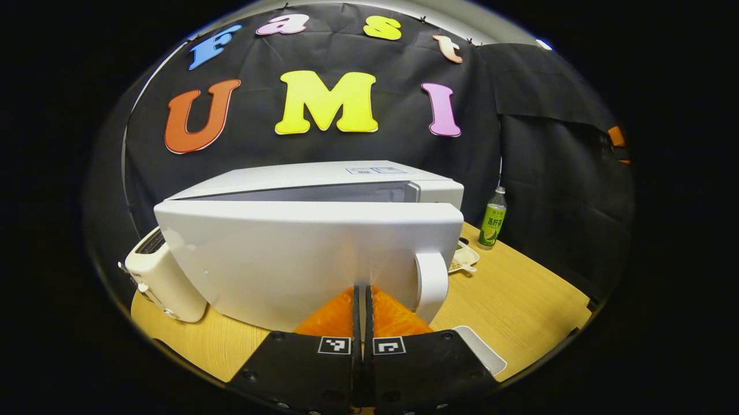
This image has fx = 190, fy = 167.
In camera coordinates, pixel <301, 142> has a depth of fifty-four centimetres.
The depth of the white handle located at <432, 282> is twelve centimetres.
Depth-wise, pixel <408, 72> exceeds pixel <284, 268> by forty-three centimetres.
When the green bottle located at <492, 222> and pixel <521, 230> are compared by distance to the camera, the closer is the green bottle located at <492, 222>.
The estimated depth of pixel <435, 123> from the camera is sixty-five centimetres.
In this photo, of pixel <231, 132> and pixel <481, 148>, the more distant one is pixel <481, 148>.
